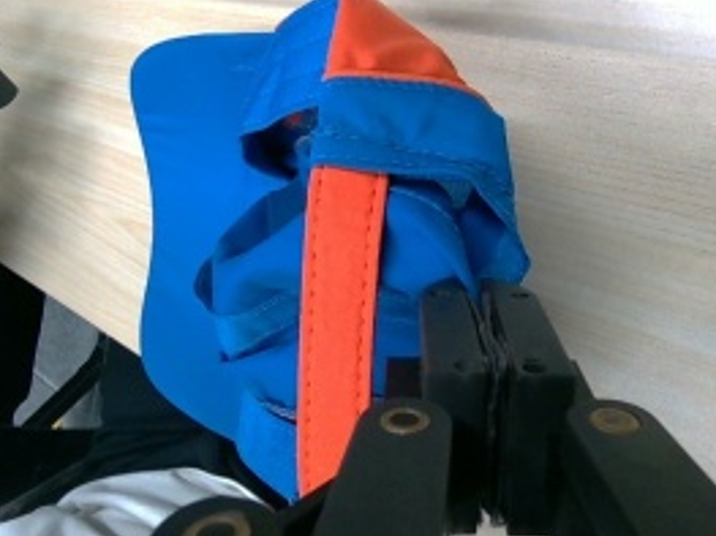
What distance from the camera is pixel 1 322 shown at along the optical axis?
1359mm

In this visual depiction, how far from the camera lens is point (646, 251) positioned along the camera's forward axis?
0.576 ft

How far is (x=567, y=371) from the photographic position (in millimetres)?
76

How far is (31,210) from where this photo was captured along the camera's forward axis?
16.72 inches

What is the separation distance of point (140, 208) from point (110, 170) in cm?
3.6

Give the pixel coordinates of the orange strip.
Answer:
(341, 300)

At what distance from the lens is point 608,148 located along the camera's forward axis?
18.2 centimetres

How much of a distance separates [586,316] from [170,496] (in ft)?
0.946

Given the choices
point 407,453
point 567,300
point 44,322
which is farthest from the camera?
point 44,322

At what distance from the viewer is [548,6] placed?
193 mm

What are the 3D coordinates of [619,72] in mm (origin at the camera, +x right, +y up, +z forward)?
(82, 61, 179)

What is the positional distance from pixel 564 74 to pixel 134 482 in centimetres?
35.2

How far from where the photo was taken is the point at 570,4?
188 mm

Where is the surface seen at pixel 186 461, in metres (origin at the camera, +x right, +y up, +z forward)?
(-0.111, -0.127, 0.396)

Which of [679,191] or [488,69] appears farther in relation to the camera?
[488,69]

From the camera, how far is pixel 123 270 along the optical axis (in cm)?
35.6

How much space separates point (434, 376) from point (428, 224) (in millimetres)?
40

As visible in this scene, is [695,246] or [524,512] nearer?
[524,512]
